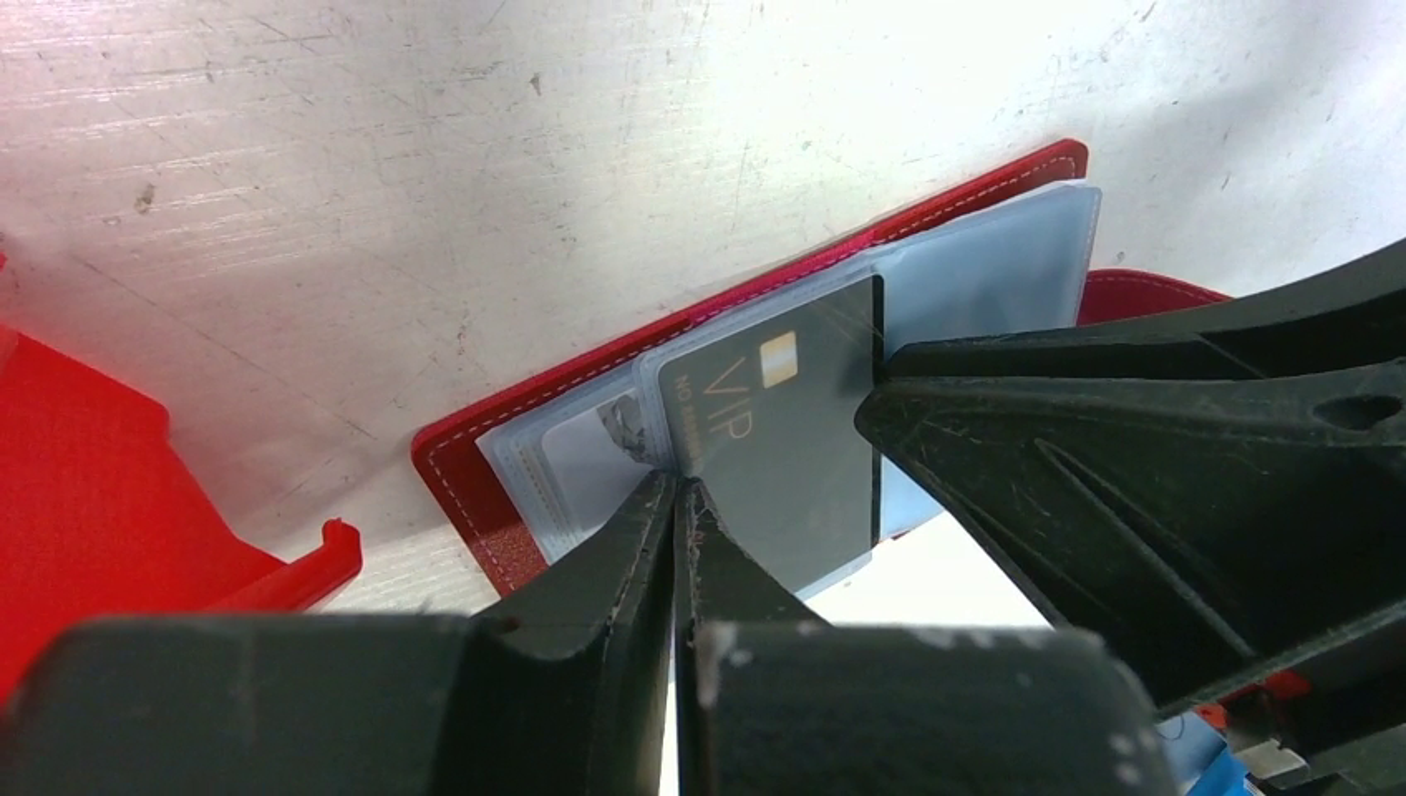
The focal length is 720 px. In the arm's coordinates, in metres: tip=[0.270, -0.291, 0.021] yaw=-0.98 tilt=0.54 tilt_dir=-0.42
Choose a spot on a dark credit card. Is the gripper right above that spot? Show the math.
Dark credit card: pixel (768, 388)
Where the gripper would land: (650, 453)
Offset right in the picture ~ 0.024 m
Offset up in the picture ~ 0.016 m
Picture right, in the arm's axes = (cos(yaw), sin(yaw)) = (cos(-0.98), sin(-0.98)) = (0.557, -0.830)
Picture up, in the arm's axes = (-sin(yaw), cos(yaw)) = (0.830, 0.557)
Move = offset right * picture right + offset up * picture up = 0.024 * (0.557, -0.830) + 0.016 * (0.830, 0.557) = (0.027, -0.011) m
New position = tip + move = (0.270, -0.291) + (0.027, -0.011) = (0.297, -0.302) m
Distance to move = sqrt(0.027**2 + (-0.011)**2) = 0.029 m
Lined up (within 0.02 m)? 0.029 >= 0.02, so no
